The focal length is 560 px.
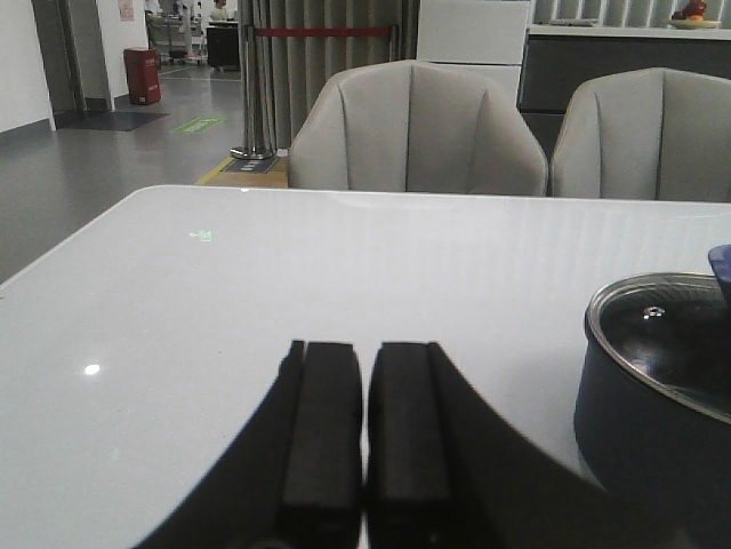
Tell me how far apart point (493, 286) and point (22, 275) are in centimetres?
48.9

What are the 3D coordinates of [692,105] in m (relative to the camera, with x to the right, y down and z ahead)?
(0.639, -0.280, 1.107)

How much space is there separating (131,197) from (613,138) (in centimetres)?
88.8

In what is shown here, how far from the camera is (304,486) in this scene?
0.246 ft

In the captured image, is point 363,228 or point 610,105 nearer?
point 363,228

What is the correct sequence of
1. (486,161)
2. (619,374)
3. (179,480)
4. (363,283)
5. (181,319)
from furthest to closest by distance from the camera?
(486,161) → (363,283) → (181,319) → (179,480) → (619,374)

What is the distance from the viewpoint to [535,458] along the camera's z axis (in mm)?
76

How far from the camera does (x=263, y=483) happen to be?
0.072m

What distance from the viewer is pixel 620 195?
1.126 meters

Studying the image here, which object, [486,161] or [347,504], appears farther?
[486,161]

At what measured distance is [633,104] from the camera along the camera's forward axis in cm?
111.8

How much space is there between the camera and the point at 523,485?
7.0cm

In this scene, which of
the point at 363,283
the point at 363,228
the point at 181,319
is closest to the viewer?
the point at 181,319

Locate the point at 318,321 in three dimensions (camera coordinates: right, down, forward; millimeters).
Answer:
(-44, 67, 512)

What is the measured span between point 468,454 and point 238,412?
347mm

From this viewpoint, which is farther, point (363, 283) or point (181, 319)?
point (363, 283)

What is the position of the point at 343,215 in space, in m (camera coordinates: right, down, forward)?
(-0.032, -0.047, 0.778)

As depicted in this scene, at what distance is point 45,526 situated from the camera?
306 mm

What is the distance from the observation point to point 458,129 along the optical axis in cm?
111.5

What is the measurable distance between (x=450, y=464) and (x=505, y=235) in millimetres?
666

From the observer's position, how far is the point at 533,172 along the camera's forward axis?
1035 millimetres

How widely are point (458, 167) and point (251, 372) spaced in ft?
2.555

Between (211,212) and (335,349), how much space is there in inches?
27.80
